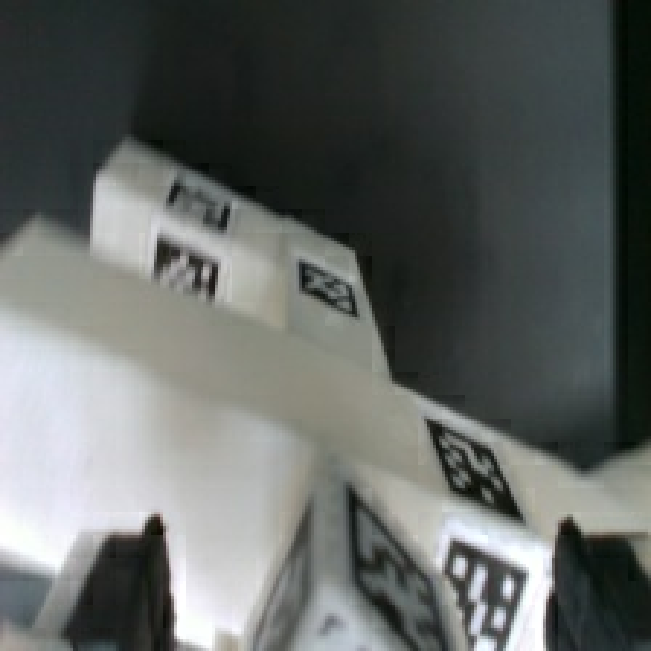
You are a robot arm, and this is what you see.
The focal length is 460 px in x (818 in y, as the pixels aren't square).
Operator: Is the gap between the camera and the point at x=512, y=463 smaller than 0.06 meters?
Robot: Nope
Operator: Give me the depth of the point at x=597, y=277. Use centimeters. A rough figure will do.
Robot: About 20 centimeters
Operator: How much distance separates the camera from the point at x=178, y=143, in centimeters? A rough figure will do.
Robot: About 17 centimeters
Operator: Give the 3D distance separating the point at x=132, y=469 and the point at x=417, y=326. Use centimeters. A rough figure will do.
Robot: About 13 centimeters
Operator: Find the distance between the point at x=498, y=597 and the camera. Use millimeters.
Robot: About 104 millimeters
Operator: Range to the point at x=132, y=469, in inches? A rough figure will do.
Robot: About 3 inches
